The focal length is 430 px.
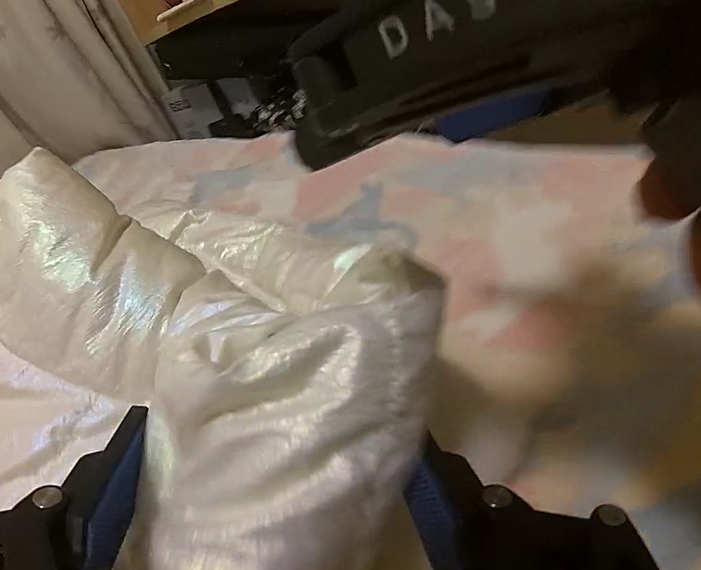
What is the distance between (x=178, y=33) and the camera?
1080 millimetres

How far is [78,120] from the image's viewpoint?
1195 mm

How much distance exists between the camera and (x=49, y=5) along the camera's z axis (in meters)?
0.927

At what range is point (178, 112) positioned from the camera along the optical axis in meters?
1.368

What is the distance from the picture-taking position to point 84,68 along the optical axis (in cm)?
112.1

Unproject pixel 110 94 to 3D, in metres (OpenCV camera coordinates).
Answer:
(-0.827, -0.703, 1.224)

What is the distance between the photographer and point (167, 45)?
1.110 meters

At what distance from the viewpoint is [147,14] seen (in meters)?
1.089

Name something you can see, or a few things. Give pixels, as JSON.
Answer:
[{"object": "white puffer jacket", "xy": [121, 304]}]

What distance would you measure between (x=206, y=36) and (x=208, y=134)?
0.400m

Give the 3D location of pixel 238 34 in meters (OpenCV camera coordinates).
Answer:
(-0.283, -0.700, 0.996)

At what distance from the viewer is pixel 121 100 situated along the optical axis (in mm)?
1260

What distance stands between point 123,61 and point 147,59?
0.093 metres

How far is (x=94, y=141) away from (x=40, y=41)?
17.77 inches
